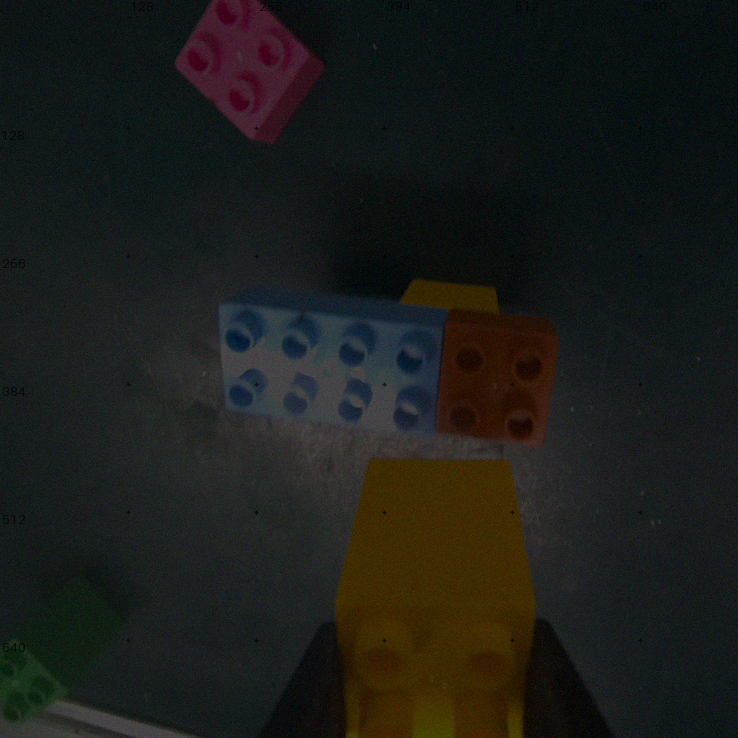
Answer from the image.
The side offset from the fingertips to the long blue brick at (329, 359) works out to 0.027 m to the left.
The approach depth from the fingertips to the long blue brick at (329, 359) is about 0.068 m.
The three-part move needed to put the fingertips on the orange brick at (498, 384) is 0.021 m to the right, 0.017 m up and 0.066 m forward.
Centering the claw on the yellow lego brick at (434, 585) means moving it 0.002 m to the right and 0.021 m up.
